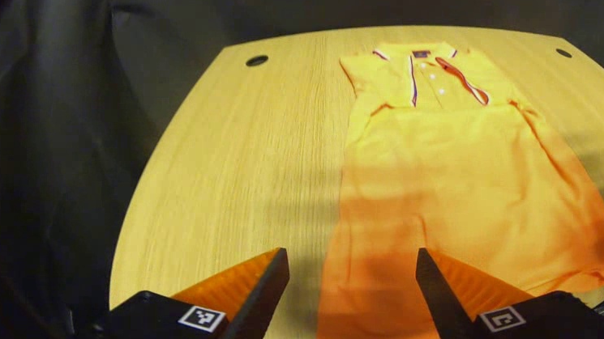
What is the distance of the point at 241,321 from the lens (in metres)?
0.081

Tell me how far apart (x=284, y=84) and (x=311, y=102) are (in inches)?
3.62

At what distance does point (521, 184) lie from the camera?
0.209 metres

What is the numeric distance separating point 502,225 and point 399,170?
0.133m

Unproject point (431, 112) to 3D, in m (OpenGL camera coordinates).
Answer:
(0.178, 0.090, -0.318)

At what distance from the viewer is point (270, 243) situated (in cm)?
26.1

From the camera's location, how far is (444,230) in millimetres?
210

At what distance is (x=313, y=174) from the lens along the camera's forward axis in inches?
12.01

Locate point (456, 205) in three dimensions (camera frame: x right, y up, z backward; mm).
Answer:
(152, -44, -223)

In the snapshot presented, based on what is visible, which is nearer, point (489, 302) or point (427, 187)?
point (489, 302)

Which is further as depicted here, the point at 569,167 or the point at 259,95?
the point at 259,95

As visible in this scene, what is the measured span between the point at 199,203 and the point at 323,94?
0.268 m

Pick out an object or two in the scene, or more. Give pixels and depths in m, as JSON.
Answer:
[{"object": "yellow-orange polo shirt", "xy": [456, 175], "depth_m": 0.246}, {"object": "wooden table", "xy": [222, 175], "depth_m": 0.339}]

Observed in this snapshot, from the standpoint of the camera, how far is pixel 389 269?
20.4 cm

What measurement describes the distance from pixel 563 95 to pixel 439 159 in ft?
1.153

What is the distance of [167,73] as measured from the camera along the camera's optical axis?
721 mm

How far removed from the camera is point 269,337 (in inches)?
7.68

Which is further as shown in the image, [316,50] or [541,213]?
[316,50]
